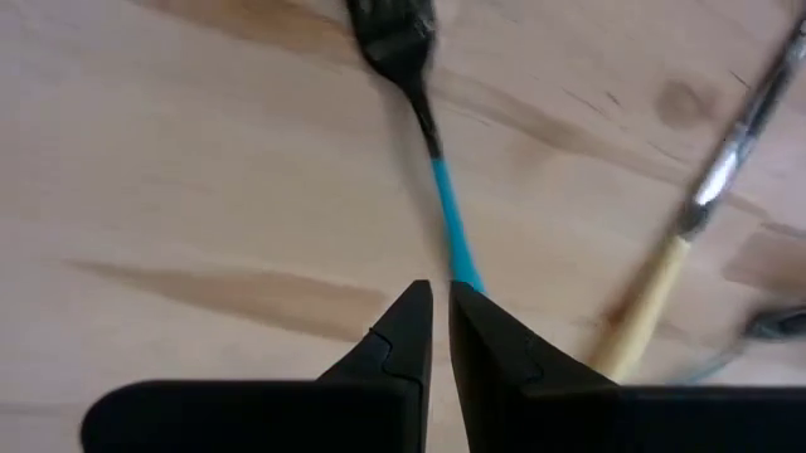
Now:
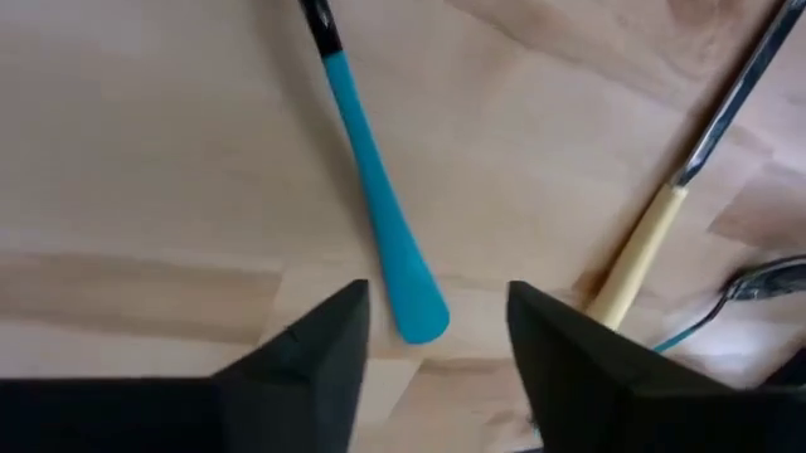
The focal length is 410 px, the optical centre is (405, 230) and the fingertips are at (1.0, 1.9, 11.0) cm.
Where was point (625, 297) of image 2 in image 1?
[642, 327]
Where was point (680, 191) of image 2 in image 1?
[684, 244]
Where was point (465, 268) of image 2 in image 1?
[512, 296]
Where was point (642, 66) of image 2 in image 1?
[643, 156]
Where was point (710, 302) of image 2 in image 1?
[734, 340]
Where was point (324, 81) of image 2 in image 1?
[428, 173]
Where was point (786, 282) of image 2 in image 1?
[796, 325]
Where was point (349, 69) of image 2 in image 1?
[447, 168]
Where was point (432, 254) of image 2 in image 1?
[489, 285]
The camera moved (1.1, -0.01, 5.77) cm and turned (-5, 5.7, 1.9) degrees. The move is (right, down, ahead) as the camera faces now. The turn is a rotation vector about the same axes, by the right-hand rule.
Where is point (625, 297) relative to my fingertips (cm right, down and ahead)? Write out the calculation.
In image 1: (642, 327)
Lens distortion: small
With the camera's turn undone = (642, 327) rotated by (5, -5.7, -1.9) degrees = (590, 279)
Parallax in x = 590 - 625 = -35 px
Pixels from centre = 590 - 405 = 185 px
Depth = (focal length * move right - pixels from centre * move ahead) / parallax = (410 * 1.1 - 185 * 5.77) / (-35) = (451 - 1067.45) / (-35) = -616.45 / (-35) = 17.6 cm
Right of the camera = (x - centre x) * depth / focal length = (625 - 405) * 17.6 / 410 = 9.4 cm
Down from the camera = (y - centre y) * depth / focal length = (297 - 230) * 17.6 / 410 = 2.9 cm
Offset = (right, down, depth) - fingertips = (9.4, 2.9, 17.6) - (1.0, 1.9, 11.0) = (8.4, 1.0, 6.6) cm
Between the fingers? no
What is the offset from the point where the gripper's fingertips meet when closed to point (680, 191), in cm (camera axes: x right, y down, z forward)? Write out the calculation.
In image 1: (684, 244)
Lens distortion: small
With the camera's turn undone = (684, 244) rotated by (5, -5.7, -1.9) degrees = (628, 200)
Parallax in x = 628 - 680 = -52 px
Pixels from centre = 628 - 405 = 223 px
Depth = (focal length * move right - pixels from centre * move ahead) / parallax = (410 * 1.1 - 223 * 5.77) / (-52) = (451 - 1286.71) / (-52) = -835.71 / (-52) = 16.1 cm
Right of the camera = (x - centre x) * depth / focal length = (680 - 405) * 16.1 / 410 = 10.8 cm
Down from the camera = (y - centre y) * depth / focal length = (191 - 230) * 16.1 / 410 = -1.5 cm
Offset = (right, down, depth) - fingertips = (10.8, -1.5, 16.1) - (1.0, 1.9, 11.0) = (9.8, -3.4, 5.1) cm
Between the fingers? no
